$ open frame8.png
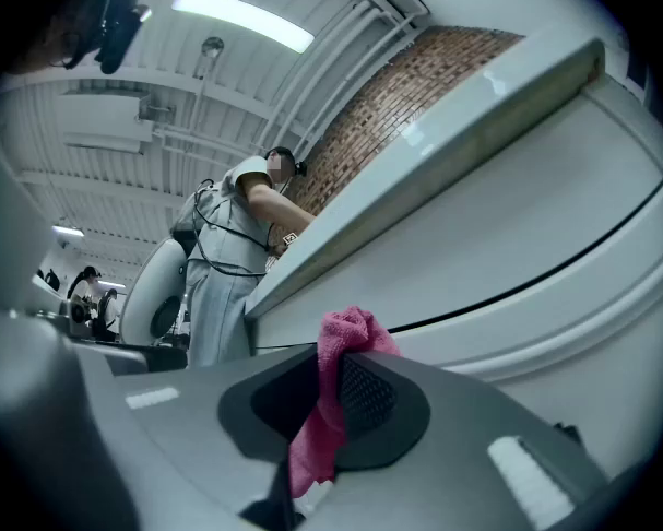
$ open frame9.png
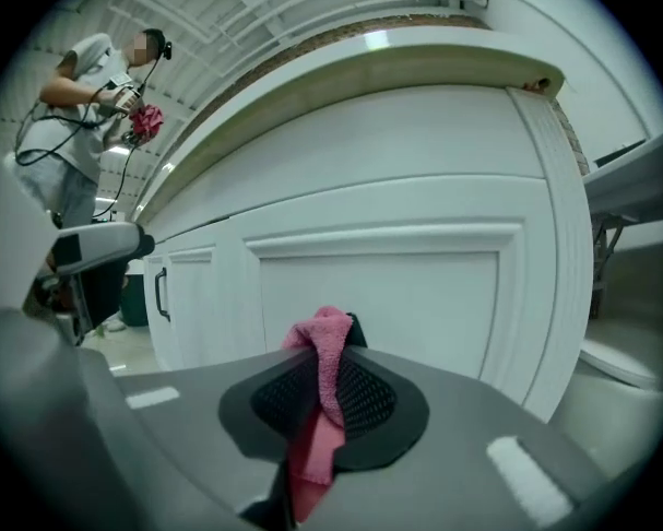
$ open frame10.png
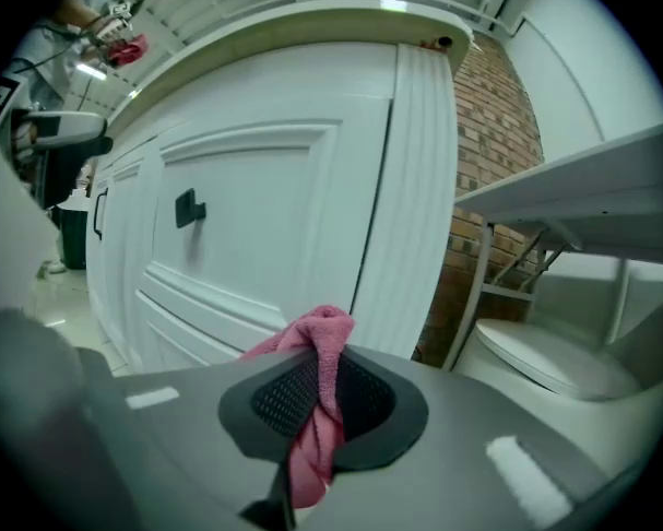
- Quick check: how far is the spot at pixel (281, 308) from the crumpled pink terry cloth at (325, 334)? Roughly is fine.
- 0.04 m
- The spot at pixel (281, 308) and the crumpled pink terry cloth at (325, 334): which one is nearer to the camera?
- The crumpled pink terry cloth at (325, 334)
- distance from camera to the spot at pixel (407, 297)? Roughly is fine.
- 0.10 m
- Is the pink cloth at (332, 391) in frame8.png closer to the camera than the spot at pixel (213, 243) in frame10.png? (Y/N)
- Y
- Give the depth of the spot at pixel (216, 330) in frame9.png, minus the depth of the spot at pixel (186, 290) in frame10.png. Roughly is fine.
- 0.06 m
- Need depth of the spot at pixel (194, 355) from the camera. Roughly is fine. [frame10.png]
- 0.14 m
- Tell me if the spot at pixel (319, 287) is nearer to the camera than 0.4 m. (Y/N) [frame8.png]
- Y
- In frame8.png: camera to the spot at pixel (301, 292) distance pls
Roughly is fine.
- 0.28 m
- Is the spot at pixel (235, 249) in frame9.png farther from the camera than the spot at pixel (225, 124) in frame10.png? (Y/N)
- Y
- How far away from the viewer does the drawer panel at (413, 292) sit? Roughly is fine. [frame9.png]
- 0.10 m
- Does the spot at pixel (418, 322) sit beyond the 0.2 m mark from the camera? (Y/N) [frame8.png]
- N
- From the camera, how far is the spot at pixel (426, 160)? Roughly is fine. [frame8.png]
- 0.09 m
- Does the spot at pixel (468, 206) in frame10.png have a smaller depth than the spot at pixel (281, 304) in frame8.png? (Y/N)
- N
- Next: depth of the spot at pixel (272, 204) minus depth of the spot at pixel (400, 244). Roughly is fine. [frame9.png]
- 0.05 m
